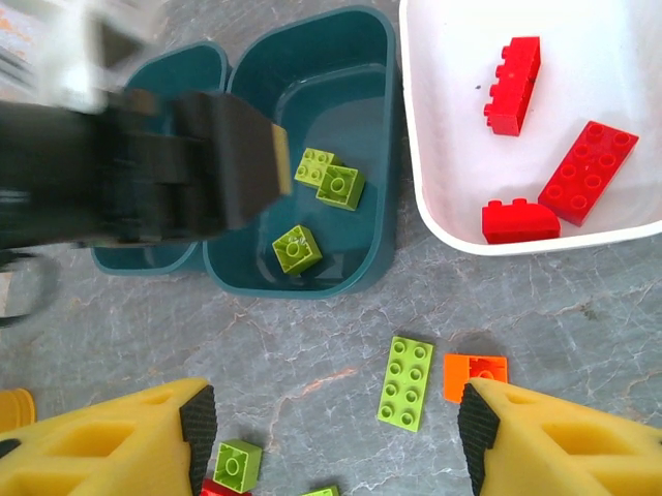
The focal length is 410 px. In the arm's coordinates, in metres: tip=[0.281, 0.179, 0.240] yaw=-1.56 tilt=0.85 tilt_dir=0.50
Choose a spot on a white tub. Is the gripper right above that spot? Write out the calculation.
White tub: at (455, 124)
Spot straight below the gripper: (484, 370)
Gap right in the image ≈ -0.006 m
Gap up in the image ≈ 0.195 m
Image right, in the arm's axes = (cos(yaw), sin(yaw)) = (cos(-1.56), sin(-1.56)) = (0.011, -1.000)
Image up, in the arm's axes = (-sin(yaw), cos(yaw)) = (1.000, 0.011)
Move = gap right × image right + gap up × image up = -0.006 × (0.011, -1.000) + 0.195 × (1.000, 0.011) = (0.195, 0.008) m
New position = tip + move = (0.281, 0.179) + (0.195, 0.008) = (0.476, 0.187) m
Distance to move = √(0.195² + 0.008²) = 0.195 m
Lined up (within 0.02 m)? 0.195 ≥ 0.02, so no
